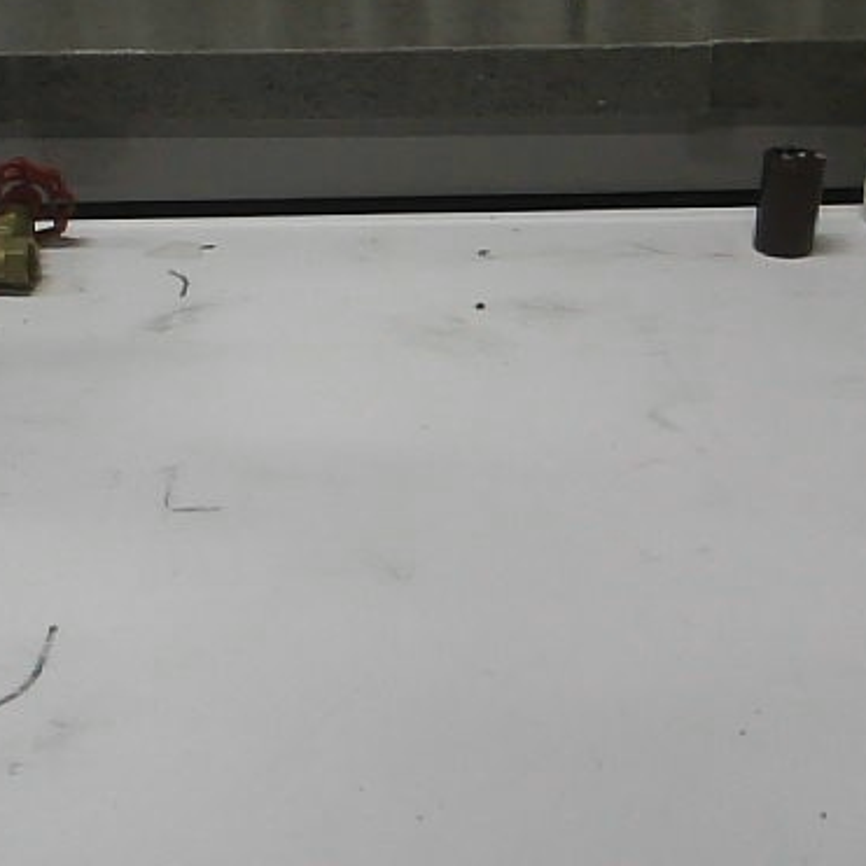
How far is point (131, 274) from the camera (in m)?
0.59
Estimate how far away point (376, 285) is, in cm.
57.8
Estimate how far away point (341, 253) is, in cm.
61.7
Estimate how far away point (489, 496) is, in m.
0.41
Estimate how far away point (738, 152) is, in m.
0.66
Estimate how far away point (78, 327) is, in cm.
53.5
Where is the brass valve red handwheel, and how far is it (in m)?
(22, 204), 0.598 m
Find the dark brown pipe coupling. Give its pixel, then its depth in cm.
(792, 178), 57.4 cm
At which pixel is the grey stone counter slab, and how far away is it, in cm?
(542, 17), 124.2 cm
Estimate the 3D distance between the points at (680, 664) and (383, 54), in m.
0.39
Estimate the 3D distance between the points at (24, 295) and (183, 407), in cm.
14.2
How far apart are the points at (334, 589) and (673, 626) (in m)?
0.10
